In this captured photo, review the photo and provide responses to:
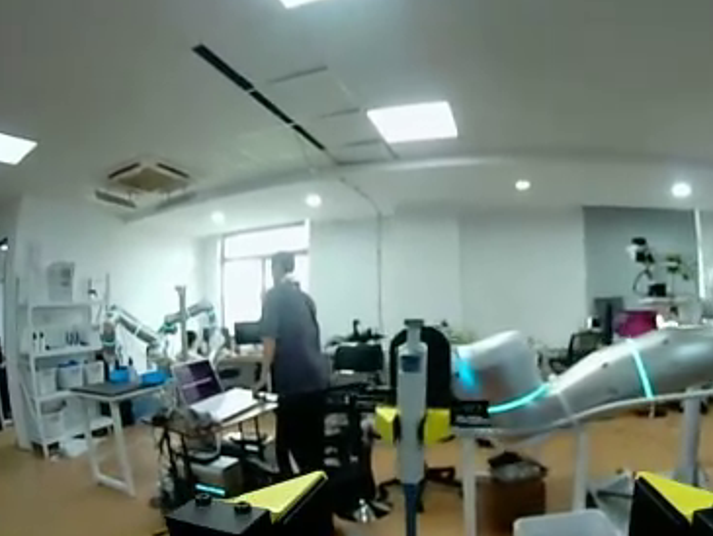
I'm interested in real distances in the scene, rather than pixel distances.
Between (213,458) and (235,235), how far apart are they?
4.38 metres

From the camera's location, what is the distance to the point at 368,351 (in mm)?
2522

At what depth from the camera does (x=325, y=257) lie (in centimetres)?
566.8

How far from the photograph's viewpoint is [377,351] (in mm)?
2510

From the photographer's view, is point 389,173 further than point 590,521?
Yes

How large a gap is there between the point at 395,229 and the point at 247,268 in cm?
235.4

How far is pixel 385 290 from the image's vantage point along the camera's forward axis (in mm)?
5351

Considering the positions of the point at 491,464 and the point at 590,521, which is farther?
the point at 491,464

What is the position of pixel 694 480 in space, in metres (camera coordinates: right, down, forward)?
(1.778, 1.144, 1.471)

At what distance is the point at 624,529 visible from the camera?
1352 millimetres

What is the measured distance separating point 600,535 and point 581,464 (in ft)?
1.12

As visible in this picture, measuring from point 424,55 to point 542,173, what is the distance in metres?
2.12

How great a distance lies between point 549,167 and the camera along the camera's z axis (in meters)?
3.54

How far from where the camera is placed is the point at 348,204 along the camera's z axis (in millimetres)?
5029

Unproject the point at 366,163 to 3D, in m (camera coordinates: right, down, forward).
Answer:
(0.057, -0.992, 3.893)

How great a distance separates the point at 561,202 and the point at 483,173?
1.57m

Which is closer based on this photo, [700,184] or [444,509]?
[444,509]

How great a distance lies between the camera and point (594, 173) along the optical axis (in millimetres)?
3528

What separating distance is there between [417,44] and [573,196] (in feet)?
10.83

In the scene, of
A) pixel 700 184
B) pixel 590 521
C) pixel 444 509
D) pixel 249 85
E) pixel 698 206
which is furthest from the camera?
pixel 698 206

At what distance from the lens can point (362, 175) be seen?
13.082 ft

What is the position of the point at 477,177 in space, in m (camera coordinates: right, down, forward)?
(1.179, -0.940, 4.014)

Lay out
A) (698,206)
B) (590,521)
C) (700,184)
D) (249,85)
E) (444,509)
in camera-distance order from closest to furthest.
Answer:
(590,521) < (444,509) < (249,85) < (700,184) < (698,206)
